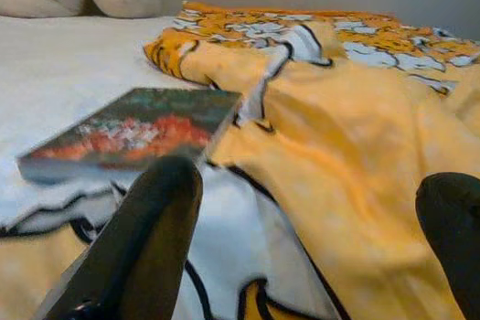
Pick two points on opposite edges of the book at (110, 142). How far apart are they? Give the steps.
Physical size ≈ 22.8 cm
Endpoints: (22, 176), (236, 94)
Size in pixels = √((236 − 22)² + (176 − 94)²) = 229 px
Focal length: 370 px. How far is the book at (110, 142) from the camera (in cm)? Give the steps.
Depth = focal length × physical size ÷ size in pixels = 370 × 22.8 ÷ 229 = 36.8 cm
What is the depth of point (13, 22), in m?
0.97
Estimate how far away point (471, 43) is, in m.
0.84
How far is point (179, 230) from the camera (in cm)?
8.3
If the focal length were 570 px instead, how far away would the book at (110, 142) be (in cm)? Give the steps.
Depth = focal length × physical size ÷ size in pixels = 570 × 22.8 ÷ 229 = 56.8 cm
